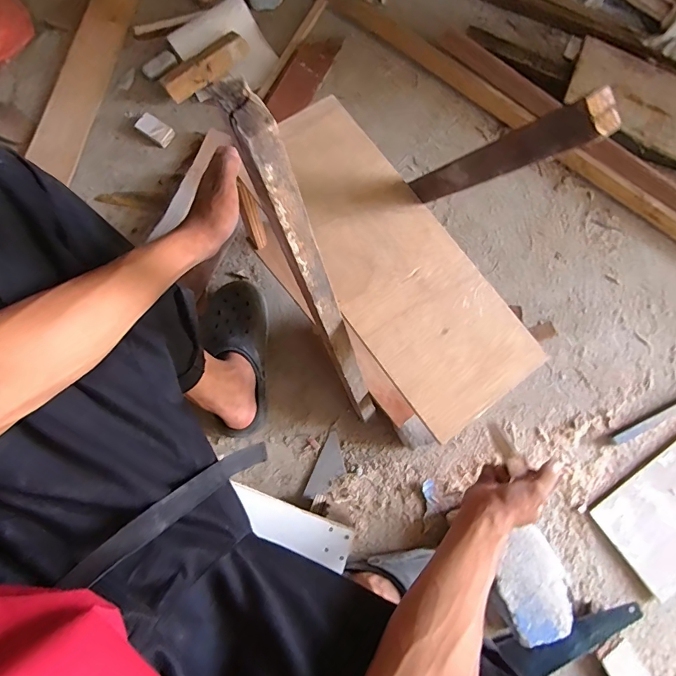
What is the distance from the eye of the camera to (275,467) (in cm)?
74.8

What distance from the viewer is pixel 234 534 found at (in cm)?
42.0

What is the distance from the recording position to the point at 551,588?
646 millimetres

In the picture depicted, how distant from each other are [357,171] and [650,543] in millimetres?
785

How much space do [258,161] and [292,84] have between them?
750 millimetres

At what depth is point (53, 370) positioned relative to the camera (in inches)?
13.42

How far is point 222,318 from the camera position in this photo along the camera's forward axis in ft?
2.417

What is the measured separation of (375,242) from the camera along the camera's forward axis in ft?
1.533

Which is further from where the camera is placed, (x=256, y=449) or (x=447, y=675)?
(x=256, y=449)

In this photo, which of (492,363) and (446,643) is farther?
(492,363)

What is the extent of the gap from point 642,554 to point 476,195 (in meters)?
0.714

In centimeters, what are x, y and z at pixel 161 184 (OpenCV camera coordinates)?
(-35.8, -31.2, 85.1)

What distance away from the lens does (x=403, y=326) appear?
0.447m

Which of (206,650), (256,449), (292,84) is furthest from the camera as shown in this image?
(292,84)

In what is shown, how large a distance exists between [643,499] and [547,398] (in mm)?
229

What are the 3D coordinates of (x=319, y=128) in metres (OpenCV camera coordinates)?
(-0.021, -0.242, 0.485)

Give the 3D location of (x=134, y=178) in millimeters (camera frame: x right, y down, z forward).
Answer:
(-409, -321, 843)

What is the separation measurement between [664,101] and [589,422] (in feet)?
2.117

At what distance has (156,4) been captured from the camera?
0.922 m

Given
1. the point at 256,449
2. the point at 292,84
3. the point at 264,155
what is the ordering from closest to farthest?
the point at 264,155, the point at 256,449, the point at 292,84

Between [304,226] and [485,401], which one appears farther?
[485,401]

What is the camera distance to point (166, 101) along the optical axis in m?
0.886

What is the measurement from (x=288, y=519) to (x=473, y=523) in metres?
0.226
